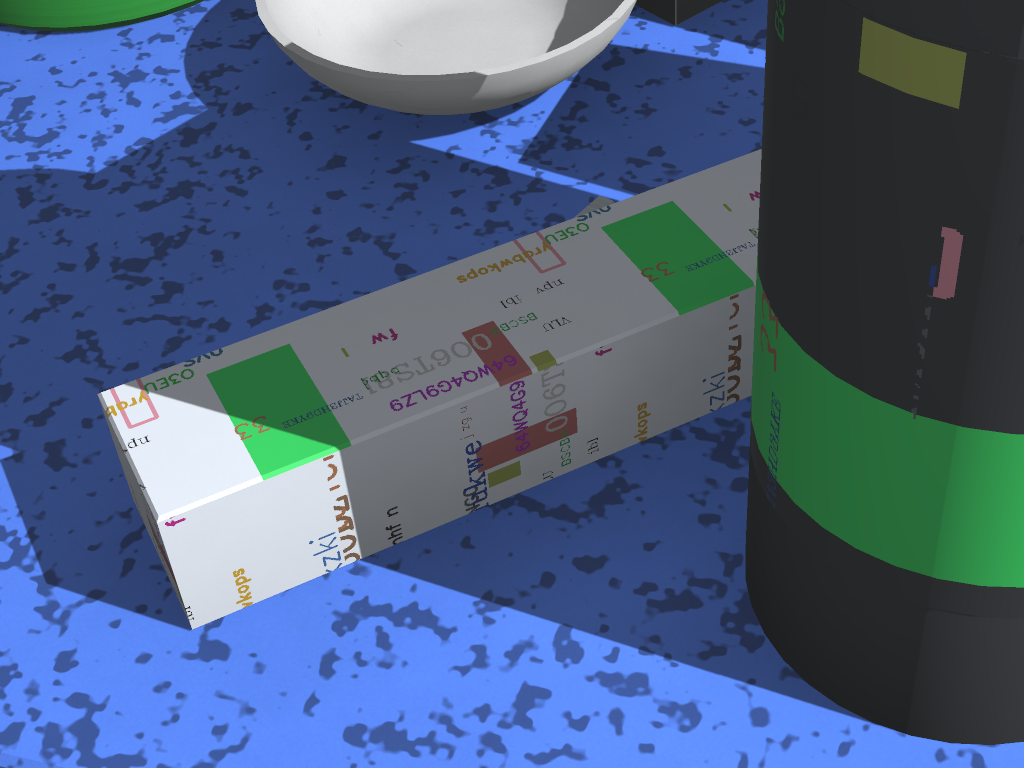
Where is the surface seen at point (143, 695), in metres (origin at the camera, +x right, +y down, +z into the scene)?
(-0.078, 0.066, 0.341)

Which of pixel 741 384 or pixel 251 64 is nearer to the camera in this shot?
pixel 741 384

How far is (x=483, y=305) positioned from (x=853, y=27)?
15.4cm

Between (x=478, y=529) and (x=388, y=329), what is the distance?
0.050 meters

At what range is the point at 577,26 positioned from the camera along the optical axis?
0.509 metres

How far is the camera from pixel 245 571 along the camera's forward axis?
34.8cm

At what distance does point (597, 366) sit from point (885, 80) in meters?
0.141

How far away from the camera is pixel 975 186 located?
9.07 inches

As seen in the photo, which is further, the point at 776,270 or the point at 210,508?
the point at 210,508

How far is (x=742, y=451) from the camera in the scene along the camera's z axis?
380 millimetres

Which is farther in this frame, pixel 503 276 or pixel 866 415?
pixel 503 276

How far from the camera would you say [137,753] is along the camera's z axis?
0.330m

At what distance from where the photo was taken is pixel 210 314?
430mm

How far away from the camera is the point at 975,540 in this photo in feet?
0.912

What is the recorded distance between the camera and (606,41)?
47.0 cm

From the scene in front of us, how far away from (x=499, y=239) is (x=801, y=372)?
0.580 ft

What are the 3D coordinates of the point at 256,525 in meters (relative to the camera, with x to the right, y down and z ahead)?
(-0.054, 0.030, 0.342)
